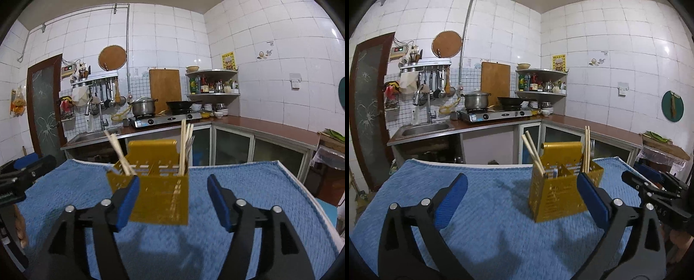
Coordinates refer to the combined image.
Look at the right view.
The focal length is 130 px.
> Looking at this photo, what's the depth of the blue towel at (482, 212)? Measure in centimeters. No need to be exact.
approximately 28 centimeters
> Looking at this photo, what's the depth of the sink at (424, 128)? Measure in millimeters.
approximately 961 millimeters
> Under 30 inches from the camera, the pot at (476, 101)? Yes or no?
no
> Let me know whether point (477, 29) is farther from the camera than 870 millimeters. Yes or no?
yes
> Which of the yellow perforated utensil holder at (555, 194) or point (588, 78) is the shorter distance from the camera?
the yellow perforated utensil holder at (555, 194)
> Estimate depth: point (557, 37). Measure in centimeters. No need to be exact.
approximately 166 centimeters
